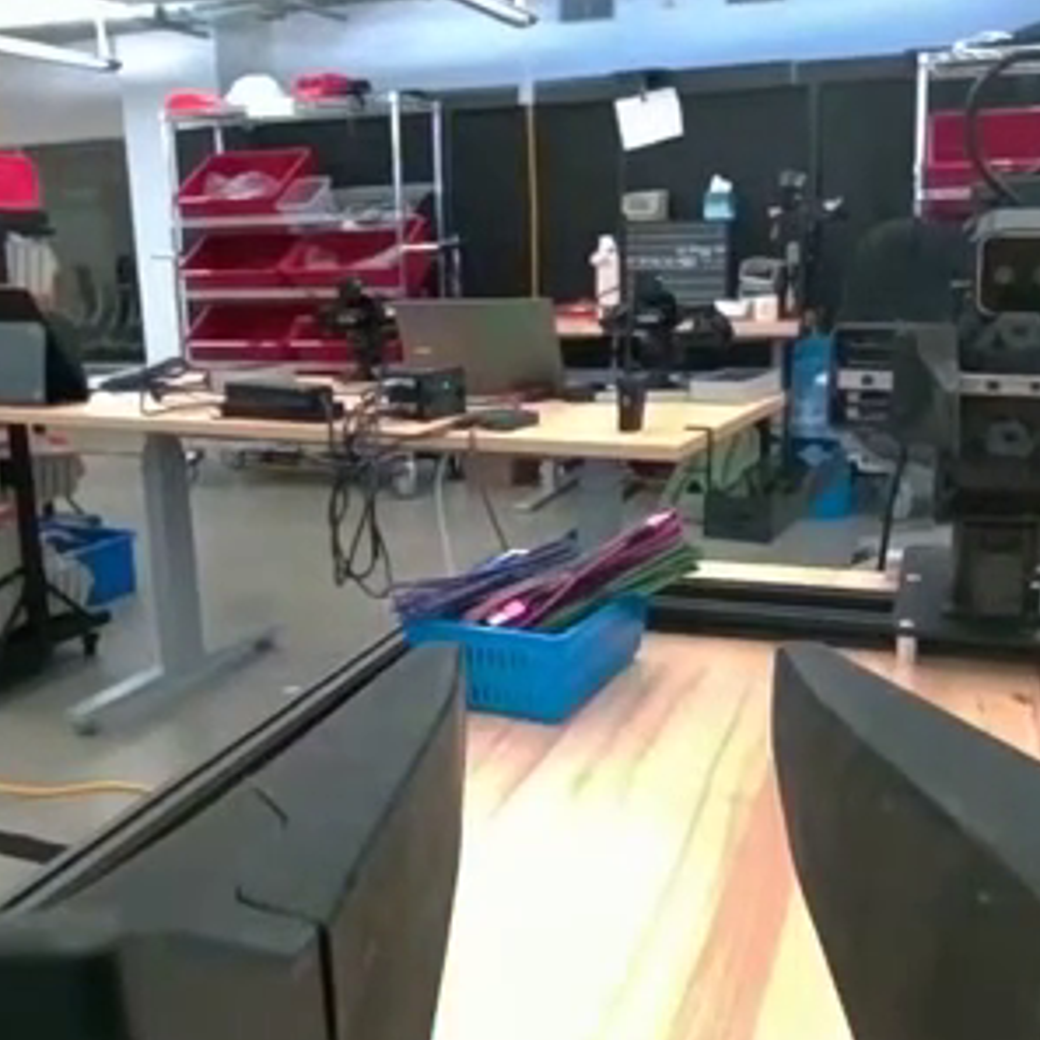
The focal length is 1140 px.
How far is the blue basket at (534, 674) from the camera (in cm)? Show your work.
Actual span ≈ 5.5 cm
Edge pixels: (528, 630), (539, 721)
Apparent span = √((539 − 528)² + (721 − 630)²) = 92 px
Distance = focal length × actual span / apparent span = 1140 × 5.5 / 92 = 68.2 cm
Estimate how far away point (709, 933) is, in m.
0.448
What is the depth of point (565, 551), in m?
0.754
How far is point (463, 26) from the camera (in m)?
5.247
